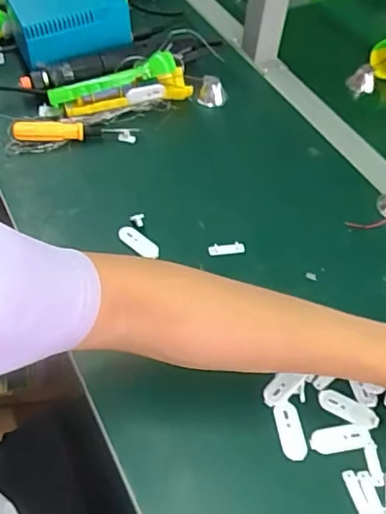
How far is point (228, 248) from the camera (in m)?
0.576
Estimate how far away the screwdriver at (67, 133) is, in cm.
67.0
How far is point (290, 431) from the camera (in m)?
0.458
